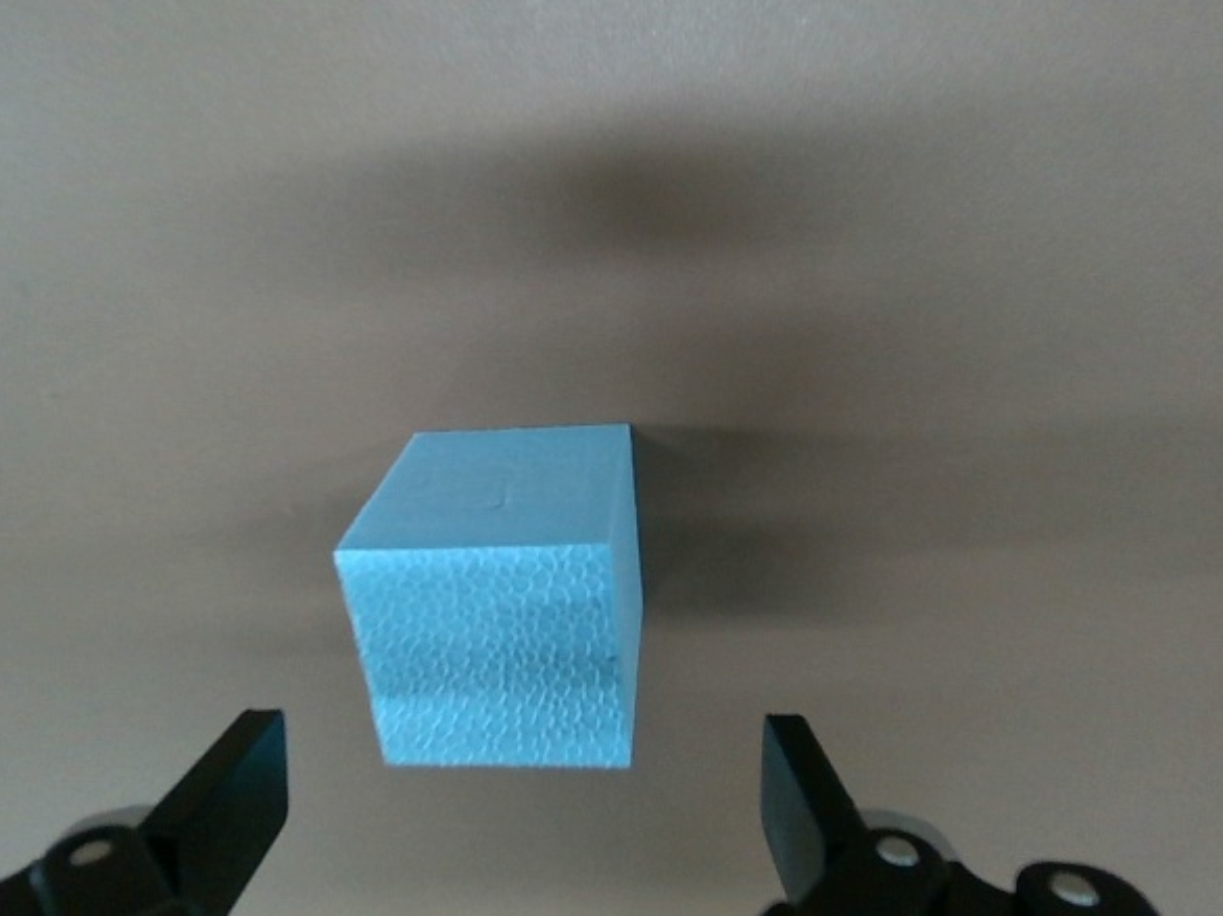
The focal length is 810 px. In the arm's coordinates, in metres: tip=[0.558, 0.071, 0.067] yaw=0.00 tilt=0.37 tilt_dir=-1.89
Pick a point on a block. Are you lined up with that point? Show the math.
Block: pixel (499, 591)
Where the gripper would land: (540, 675)
Gap right in the image ≈ -0.008 m
Gap up in the image ≈ 0.022 m
Image right, in the arm's axes = (cos(yaw), sin(yaw)) = (cos(0.00), sin(0.00)) = (1.000, 0.000)
Image up, in the arm's axes = (-sin(yaw), cos(yaw)) = (0.000, 1.000)
Move = gap right × image right + gap up × image up = -0.008 × (1.000, 0.000) + 0.022 × (0.000, 1.000) = (-0.008, 0.022) m
Goal = tip + move = (0.558, 0.071) + (-0.008, 0.022) = (0.550, 0.093) m
Distance to move = √((-0.008)² + 0.022²) = 0.023 m
Lined up (within 0.02 m)? 0.023 ≥ 0.02, so no
